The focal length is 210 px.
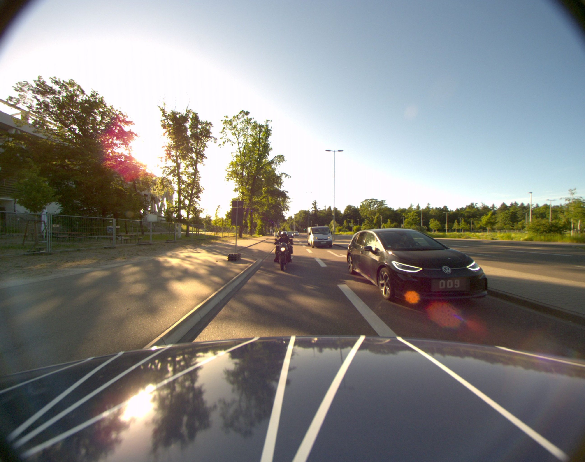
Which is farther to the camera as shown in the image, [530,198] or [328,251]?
[530,198]

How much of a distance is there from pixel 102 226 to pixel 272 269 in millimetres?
30283

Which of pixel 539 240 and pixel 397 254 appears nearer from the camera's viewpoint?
pixel 397 254

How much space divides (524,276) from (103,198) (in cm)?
3632

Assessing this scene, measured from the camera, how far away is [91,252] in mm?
12407

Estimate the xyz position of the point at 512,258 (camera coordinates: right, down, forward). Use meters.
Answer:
(11.31, 1.30, 10.61)

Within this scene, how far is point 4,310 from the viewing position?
3.90 meters

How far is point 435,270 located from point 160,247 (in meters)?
17.9

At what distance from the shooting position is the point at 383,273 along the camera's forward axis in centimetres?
481

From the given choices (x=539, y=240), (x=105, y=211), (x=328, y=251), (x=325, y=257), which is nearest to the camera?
(x=325, y=257)

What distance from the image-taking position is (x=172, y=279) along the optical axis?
6.54 metres

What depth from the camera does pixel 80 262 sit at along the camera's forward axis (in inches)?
358

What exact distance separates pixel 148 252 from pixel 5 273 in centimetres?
638

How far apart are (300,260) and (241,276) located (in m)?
4.93

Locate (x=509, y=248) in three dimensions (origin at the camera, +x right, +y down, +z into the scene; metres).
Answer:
(16.92, 1.16, 16.06)

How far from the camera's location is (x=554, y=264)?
29.0 feet

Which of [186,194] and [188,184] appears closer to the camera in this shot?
[188,184]

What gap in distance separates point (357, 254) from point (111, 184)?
30.2m

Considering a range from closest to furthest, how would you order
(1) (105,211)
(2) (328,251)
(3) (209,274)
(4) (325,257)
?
(3) (209,274)
(4) (325,257)
(2) (328,251)
(1) (105,211)

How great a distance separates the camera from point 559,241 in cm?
1949

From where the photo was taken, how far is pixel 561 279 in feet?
20.3

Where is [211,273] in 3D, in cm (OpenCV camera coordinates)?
(-298, 146, 744)

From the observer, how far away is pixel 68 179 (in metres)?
23.4
